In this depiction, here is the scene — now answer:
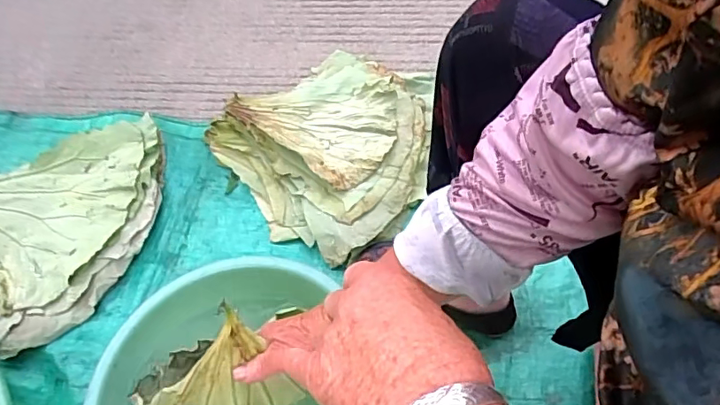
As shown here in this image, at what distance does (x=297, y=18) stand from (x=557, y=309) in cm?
85.8

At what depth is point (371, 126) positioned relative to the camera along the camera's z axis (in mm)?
910

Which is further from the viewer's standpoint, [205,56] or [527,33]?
[205,56]

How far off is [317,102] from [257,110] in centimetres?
11.2

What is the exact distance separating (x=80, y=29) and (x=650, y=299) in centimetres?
137.8

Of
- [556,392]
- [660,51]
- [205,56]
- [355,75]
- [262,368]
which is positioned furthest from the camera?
[205,56]

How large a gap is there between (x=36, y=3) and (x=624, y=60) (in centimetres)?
145.1

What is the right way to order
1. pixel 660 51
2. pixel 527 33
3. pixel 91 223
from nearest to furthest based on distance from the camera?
pixel 660 51 → pixel 527 33 → pixel 91 223

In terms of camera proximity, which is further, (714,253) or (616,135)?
(616,135)

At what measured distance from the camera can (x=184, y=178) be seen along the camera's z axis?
932mm

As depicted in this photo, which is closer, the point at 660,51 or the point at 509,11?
the point at 660,51

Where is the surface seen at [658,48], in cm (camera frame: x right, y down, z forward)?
(13.3, -6.9, 23.4)

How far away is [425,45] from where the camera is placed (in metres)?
1.100

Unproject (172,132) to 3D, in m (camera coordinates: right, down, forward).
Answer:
(-0.357, -0.134, 1.004)

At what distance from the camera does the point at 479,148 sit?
1.283 ft

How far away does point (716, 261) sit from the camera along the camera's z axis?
223 mm

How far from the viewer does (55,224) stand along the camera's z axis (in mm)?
862

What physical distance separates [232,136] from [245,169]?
0.067 m

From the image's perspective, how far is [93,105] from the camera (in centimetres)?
109.2

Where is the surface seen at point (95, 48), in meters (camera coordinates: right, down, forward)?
(-0.619, -0.361, 1.229)

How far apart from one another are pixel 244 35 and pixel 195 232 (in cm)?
53.8

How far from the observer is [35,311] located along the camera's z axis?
776mm

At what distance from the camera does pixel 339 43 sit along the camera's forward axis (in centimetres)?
113.0
